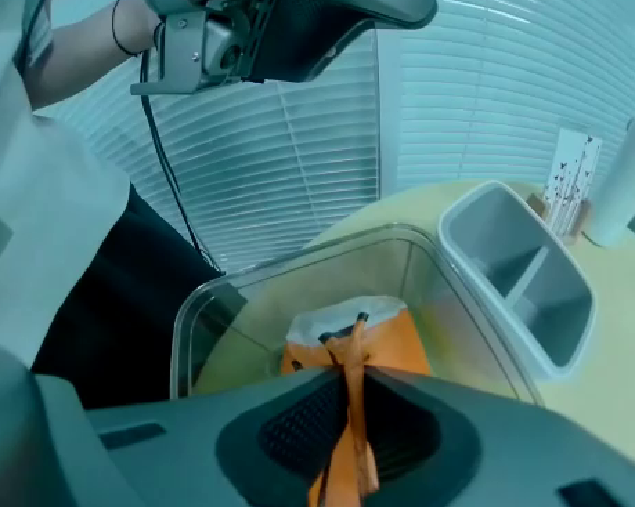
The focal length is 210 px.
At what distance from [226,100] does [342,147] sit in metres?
0.219

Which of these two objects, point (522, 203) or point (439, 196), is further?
point (439, 196)

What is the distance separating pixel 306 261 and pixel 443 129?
381 millimetres

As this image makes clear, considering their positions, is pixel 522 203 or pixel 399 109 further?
pixel 399 109

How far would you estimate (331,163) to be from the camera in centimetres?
38.9

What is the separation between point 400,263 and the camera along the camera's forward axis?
119 mm

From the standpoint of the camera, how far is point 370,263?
0.118 metres

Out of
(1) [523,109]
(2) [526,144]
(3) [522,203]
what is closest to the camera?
(3) [522,203]

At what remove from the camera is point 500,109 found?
24.9 centimetres

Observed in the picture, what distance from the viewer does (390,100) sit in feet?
0.888

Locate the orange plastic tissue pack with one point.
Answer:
[394,346]

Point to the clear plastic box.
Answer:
(197, 325)

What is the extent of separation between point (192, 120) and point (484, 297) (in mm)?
486

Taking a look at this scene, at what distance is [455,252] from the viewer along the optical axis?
0.330ft

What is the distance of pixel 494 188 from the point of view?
120 mm

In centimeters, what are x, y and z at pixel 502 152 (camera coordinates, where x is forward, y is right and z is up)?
(30.8, 37.4, 22.0)

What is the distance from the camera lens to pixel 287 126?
33.8 cm

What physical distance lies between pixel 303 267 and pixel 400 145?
351mm

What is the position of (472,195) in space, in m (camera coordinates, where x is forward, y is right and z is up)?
(0.114, 0.102, 0.041)
